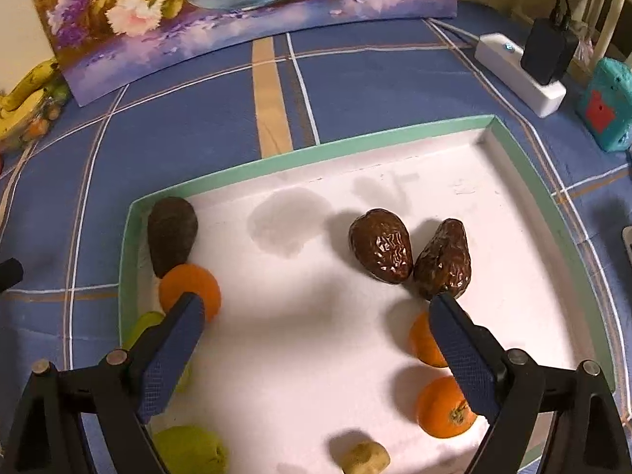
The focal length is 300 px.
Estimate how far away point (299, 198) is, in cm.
20.9
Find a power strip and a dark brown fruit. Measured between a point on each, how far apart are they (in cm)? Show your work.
Power strip: at (497, 52), depth ≈ 24.9 cm
Dark brown fruit: at (379, 238), depth ≈ 16.0 cm
Offset across the image ≈ 25.7 cm
Depth offset = 24.9 − 16.0 = 8.9 cm
Straight-line distance = √(offset across the image² + depth offset²) = √(25.7² + 8.9²) = 27.2 cm
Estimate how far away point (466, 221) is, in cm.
18.8
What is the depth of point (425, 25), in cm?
32.6
